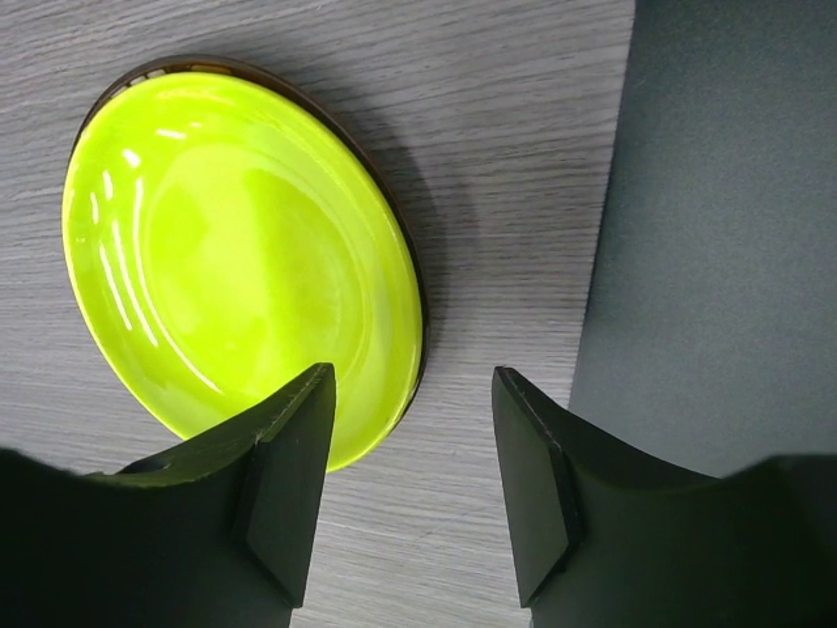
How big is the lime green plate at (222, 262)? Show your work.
True span: about 14.7 cm
Edge pixels: (120, 92), (363, 455)
Span in the image = sqrt((363 - 120)^2 + (455 - 92)^2) = 437 px
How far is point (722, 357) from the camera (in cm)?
15.6
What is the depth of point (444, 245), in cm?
17.4
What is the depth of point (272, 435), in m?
0.09
